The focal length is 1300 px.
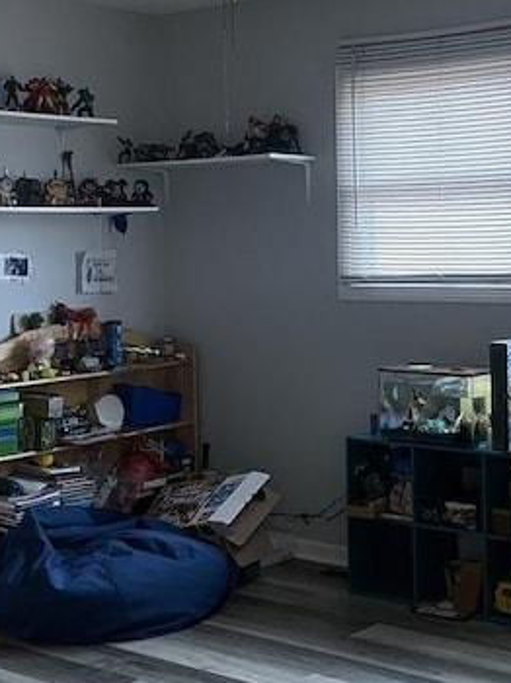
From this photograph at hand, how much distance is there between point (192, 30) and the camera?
6075 mm

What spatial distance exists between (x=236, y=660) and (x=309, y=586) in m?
0.97

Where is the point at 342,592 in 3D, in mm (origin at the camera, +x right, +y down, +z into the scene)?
(357, 1027, 5351)

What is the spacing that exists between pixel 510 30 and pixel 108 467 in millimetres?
2558

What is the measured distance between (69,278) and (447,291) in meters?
1.71

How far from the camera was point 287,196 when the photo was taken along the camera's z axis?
229 inches

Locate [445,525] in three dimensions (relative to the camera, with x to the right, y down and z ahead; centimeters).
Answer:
(73, 71, 501)

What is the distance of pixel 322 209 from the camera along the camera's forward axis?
569 centimetres

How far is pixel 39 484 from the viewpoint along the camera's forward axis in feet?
17.5

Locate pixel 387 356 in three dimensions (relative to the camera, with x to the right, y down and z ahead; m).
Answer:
(0.56, 0.06, 5.52)

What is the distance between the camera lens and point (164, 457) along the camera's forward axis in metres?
5.99

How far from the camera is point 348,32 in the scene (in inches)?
217

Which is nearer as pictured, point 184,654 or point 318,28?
point 184,654

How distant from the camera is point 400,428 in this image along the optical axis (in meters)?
5.16

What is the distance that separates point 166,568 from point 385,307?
57.8 inches

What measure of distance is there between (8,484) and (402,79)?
2315 mm

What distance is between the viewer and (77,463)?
5749 mm

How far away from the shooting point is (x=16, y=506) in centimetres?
519

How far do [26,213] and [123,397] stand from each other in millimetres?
947

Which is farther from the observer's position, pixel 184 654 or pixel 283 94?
pixel 283 94
